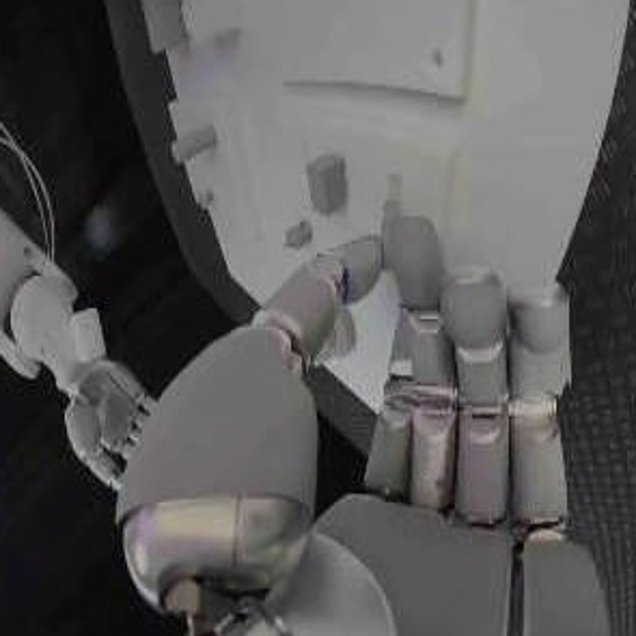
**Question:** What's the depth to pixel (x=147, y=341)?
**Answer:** 1.218 meters

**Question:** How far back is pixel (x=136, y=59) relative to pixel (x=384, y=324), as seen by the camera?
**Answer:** 0.145 meters

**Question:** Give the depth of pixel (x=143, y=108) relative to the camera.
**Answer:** 0.414 meters

